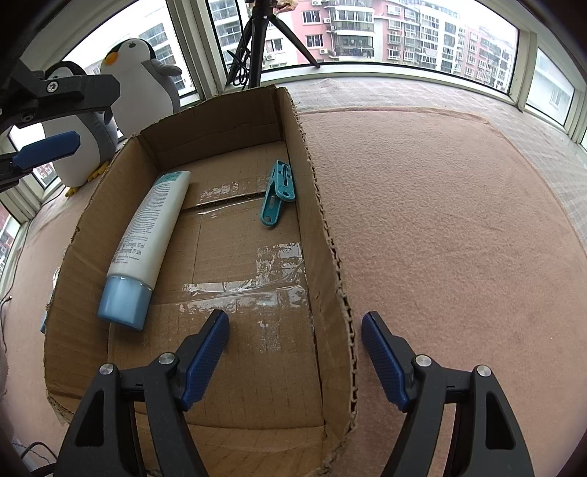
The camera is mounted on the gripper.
Query: Could you work out the distance between the box floor seen at column 178, row 260 and the teal clothes peg seen at column 277, row 193 (inches)? Digits only.
Result: 3.4
Query: Next, the distance between the point at column 424, row 98 and the point at column 432, row 94. (Unit: inches) Digits only.
Result: 1.8
Query: Is the point at column 280, row 125 nearer the camera than the teal clothes peg seen at column 277, row 193, or is it the reverse?
Result: teal clothes peg seen at column 277, row 193
Query: Nearer to camera: the point at column 289, row 214, or the point at column 424, row 98?
Result: point at column 289, row 214
Query: Going by depth from the camera, is the point at column 414, row 207 the nearer one relative to the point at column 277, row 115? Answer yes or no.
Result: Yes.
